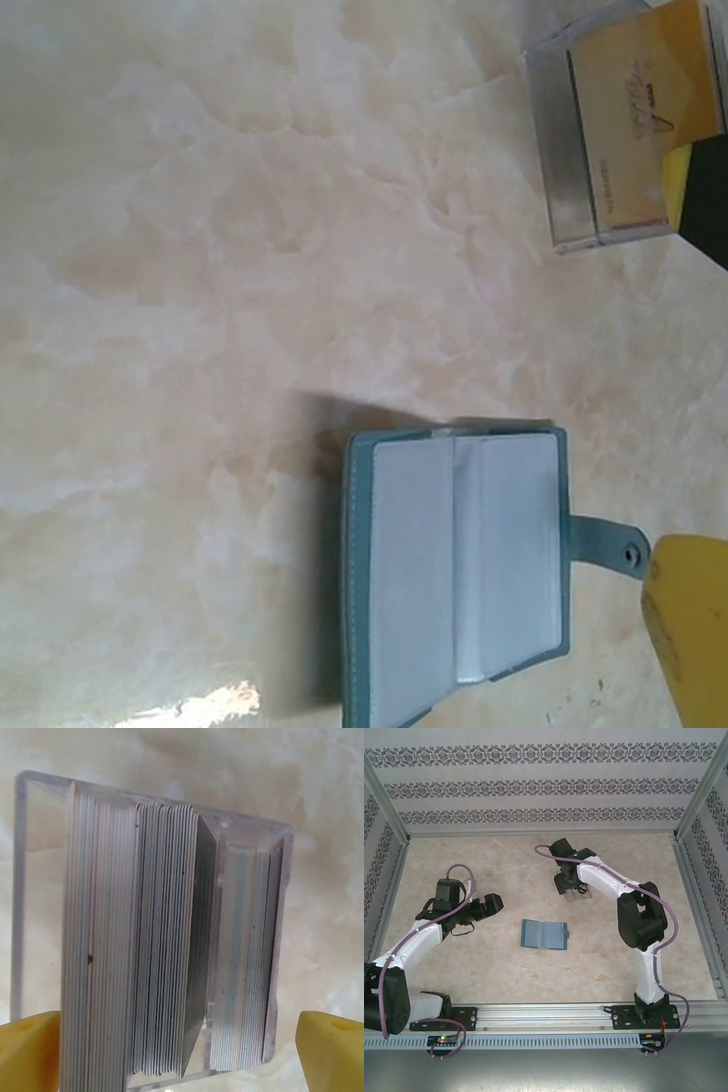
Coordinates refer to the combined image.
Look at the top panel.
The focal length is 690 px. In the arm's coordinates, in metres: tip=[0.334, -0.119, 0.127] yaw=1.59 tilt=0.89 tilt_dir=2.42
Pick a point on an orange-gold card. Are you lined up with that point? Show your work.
Orange-gold card: at (642, 88)
Going straight down, the gripper lands at: (23, 492)
Gap right in the image ≈ 0.231 m
Gap up in the image ≈ 0.164 m
Image right, in the arm's axes = (cos(yaw), sin(yaw)) = (cos(1.59), sin(1.59)) = (-0.019, 1.000)
Image up, in the arm's axes = (-sin(yaw), cos(yaw)) = (-1.000, -0.019)
Move = gap right × image right + gap up × image up = 0.231 × (-0.019, 1.000) + 0.164 × (-1.000, -0.019) = (-0.168, 0.228) m
Target = tip + move = (0.334, -0.119) + (-0.168, 0.228) = (0.166, 0.109) m
Distance to move = √((-0.168)² + 0.228²) = 0.283 m
Lined up (within 0.02 m)? 0.283 ≥ 0.02, so no
